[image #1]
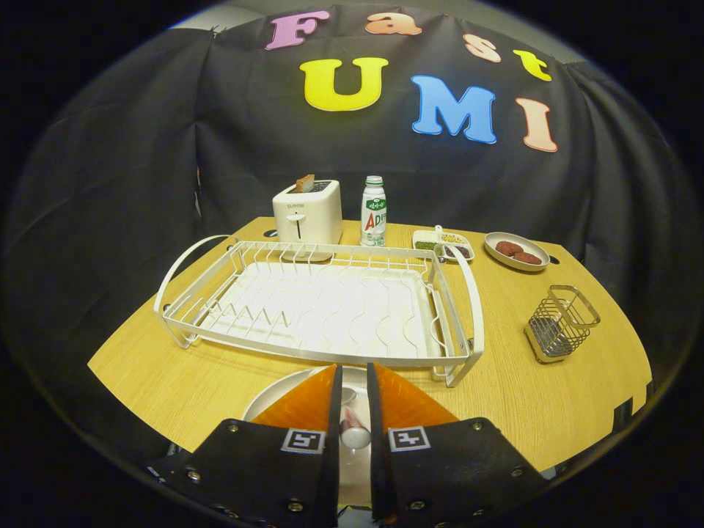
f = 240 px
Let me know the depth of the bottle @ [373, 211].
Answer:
Approximately 49.7 centimetres
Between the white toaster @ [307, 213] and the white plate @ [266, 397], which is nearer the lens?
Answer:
The white plate
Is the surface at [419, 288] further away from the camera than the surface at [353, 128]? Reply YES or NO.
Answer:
NO
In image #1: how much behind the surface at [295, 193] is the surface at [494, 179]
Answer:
Approximately 23.1 centimetres
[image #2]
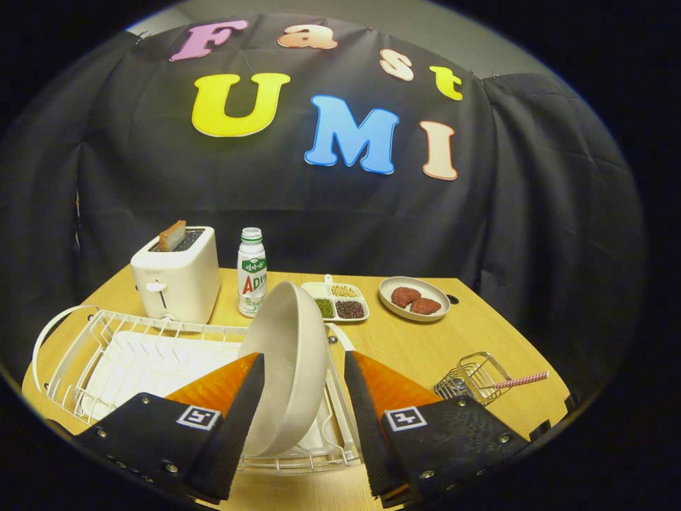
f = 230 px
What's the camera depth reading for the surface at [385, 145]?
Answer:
Approximately 74.2 centimetres
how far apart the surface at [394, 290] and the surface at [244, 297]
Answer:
Approximately 37.0 centimetres
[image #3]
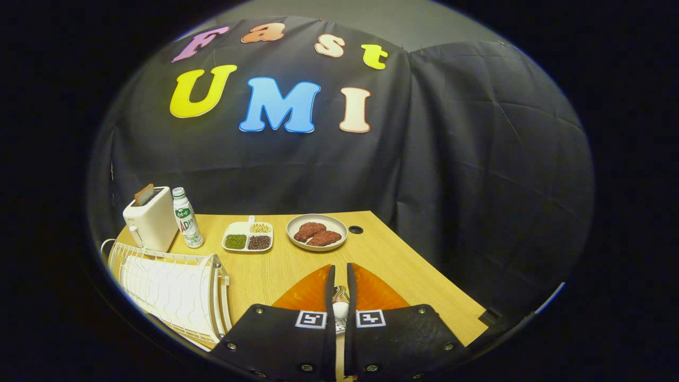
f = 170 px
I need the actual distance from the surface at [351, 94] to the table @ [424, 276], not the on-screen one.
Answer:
Approximately 94.8 centimetres
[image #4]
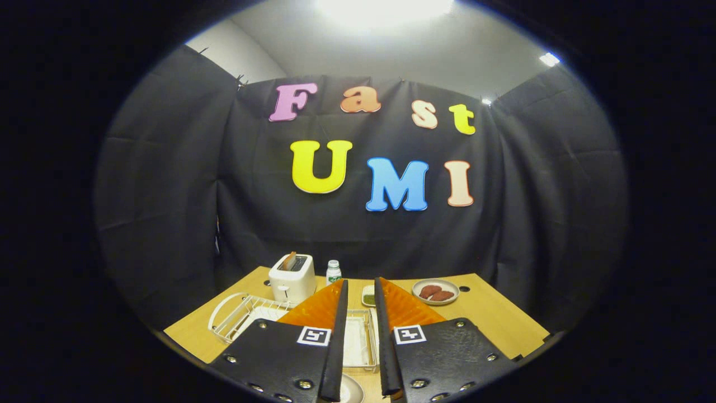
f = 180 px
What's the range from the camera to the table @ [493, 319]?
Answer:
Approximately 36.7 centimetres
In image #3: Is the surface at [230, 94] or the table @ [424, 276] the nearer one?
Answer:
The table @ [424, 276]
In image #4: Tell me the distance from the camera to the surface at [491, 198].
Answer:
Approximately 93.4 centimetres
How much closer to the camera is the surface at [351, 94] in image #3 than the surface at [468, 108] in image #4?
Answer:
22.5 centimetres
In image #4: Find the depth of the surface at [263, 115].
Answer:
Approximately 83.3 centimetres
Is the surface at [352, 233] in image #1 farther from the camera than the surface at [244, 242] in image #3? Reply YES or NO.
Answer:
YES
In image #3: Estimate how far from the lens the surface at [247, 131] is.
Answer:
Approximately 60.2 centimetres
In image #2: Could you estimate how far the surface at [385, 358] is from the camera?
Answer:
Approximately 37.1 centimetres
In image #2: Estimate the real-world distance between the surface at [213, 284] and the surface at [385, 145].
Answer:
Approximately 74.9 centimetres
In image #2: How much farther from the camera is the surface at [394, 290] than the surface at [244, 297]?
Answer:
Approximately 19.4 centimetres
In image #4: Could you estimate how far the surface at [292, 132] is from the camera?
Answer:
Approximately 87.1 centimetres
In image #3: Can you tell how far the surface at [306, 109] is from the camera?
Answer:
Approximately 68.9 centimetres
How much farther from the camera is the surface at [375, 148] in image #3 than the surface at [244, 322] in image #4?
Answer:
53.6 centimetres
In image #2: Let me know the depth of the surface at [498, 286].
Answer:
Approximately 87.1 centimetres
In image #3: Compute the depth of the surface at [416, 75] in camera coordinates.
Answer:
Approximately 79.5 centimetres
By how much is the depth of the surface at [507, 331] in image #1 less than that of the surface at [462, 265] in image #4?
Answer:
60.3 centimetres
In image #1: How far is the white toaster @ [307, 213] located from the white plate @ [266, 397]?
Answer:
Approximately 37.5 centimetres
